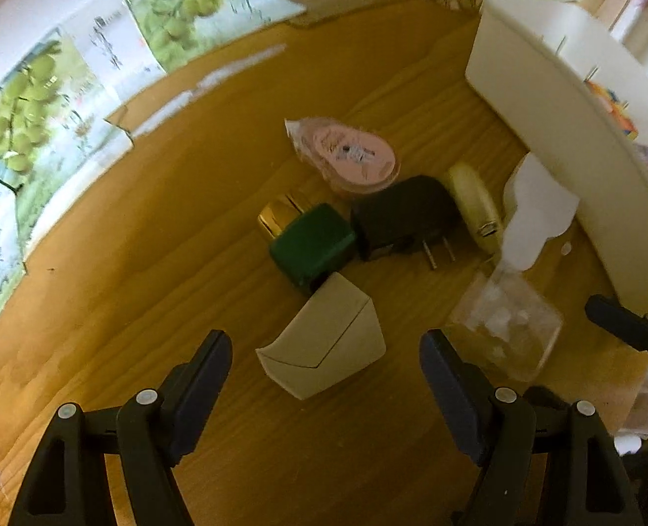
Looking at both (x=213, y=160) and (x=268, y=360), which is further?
(x=213, y=160)

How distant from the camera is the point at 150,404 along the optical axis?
6.7 cm

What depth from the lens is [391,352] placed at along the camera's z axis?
0.524ft

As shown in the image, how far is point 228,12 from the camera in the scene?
225mm

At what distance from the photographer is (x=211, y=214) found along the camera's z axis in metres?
0.179

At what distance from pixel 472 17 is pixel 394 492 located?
1.531 feet

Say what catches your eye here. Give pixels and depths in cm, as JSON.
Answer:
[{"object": "wooden table", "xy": [204, 201], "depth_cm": 18.2}, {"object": "beige box", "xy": [322, 344], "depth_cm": 13.6}, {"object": "black plug adapter", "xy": [404, 221], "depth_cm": 15.0}, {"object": "pink round case", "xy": [352, 156], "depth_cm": 16.9}, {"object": "green box", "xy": [315, 245], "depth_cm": 13.4}, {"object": "cream oval case", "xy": [473, 201], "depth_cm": 13.3}]

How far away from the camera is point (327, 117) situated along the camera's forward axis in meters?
0.197

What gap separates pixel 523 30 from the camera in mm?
120

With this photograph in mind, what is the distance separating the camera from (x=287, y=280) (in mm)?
169

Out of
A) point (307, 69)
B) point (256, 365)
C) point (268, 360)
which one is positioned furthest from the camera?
point (307, 69)

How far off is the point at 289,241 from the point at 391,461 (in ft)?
0.444

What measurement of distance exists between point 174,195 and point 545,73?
0.265 meters

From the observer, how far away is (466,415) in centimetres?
7.0

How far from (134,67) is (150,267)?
0.213m

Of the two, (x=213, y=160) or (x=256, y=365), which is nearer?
(x=256, y=365)

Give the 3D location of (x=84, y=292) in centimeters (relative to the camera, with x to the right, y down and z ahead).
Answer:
(-17.0, 2.3, 16.6)

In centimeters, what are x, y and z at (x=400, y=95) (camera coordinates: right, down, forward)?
(6.0, -12.9, 20.4)
